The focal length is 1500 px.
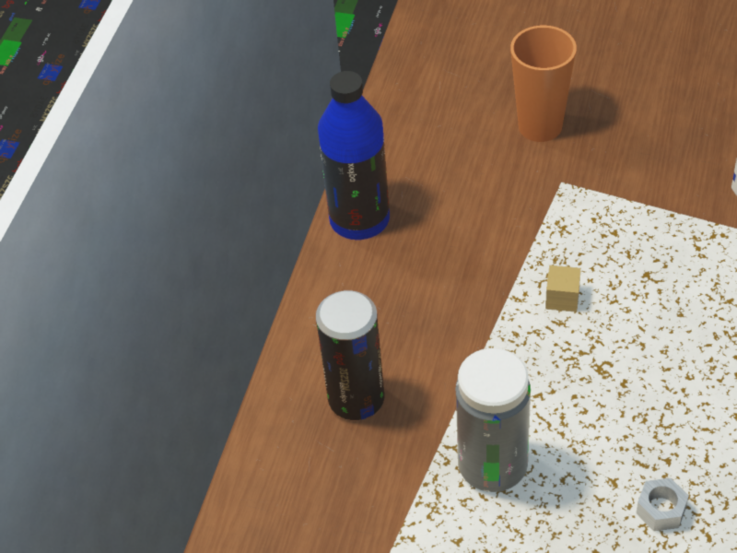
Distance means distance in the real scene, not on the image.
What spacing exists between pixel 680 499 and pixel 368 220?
1.387ft

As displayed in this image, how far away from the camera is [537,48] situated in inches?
61.20

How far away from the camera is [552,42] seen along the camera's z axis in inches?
60.88

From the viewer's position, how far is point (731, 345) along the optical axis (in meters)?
1.407

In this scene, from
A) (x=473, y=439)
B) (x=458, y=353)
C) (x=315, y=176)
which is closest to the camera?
(x=473, y=439)

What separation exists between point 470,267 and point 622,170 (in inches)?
8.00

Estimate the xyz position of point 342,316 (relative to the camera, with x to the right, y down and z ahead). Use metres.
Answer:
(-0.023, 0.035, 1.291)

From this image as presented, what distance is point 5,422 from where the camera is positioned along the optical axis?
4.599 ft

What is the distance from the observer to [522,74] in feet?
4.967

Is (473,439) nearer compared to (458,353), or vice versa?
(473,439)

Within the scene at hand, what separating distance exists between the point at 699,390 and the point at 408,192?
372 mm

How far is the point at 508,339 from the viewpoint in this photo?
4.682 feet

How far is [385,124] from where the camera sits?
5.316 ft

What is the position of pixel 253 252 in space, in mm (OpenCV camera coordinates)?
(-159, -34, 2080)

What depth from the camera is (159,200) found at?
169.3cm

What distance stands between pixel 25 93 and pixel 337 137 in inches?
57.88

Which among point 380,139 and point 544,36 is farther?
point 544,36
